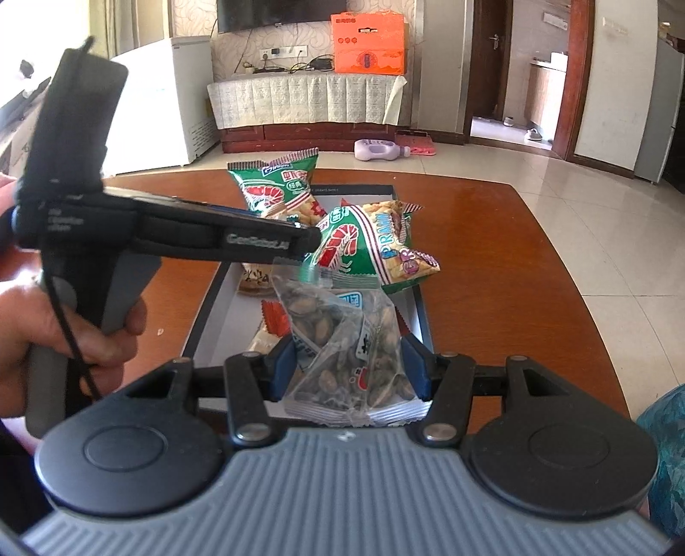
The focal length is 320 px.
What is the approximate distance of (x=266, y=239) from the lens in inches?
5.68

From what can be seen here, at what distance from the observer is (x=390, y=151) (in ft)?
5.768

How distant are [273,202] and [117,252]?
0.202m

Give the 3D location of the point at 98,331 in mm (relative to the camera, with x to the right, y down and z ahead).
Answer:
(-128, 35, 125)

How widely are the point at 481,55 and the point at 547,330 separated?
361.2cm

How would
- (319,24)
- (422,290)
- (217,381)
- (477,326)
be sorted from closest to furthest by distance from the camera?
(217,381), (477,326), (422,290), (319,24)

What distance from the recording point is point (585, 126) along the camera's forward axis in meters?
1.912

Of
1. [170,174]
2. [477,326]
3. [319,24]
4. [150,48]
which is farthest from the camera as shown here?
[319,24]

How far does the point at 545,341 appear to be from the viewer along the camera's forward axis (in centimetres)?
25.4

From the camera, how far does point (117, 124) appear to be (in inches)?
63.66

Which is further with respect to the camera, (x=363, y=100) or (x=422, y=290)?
(x=363, y=100)

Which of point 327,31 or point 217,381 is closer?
point 217,381

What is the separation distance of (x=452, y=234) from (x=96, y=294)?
37.3 centimetres

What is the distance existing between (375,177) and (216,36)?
2.247 meters

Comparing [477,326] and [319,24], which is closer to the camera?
[477,326]

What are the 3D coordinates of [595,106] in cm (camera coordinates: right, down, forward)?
(204.0, -128.7, 177.7)

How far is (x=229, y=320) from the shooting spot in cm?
26.7

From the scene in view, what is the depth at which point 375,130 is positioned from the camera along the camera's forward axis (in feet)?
5.980

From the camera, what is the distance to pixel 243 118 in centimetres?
182.6

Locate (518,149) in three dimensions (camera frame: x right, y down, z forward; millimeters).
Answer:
(1399, -933, 2220)

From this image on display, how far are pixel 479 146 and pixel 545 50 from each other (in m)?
1.985

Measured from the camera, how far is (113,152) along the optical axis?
5.764 ft

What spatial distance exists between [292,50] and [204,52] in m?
0.628
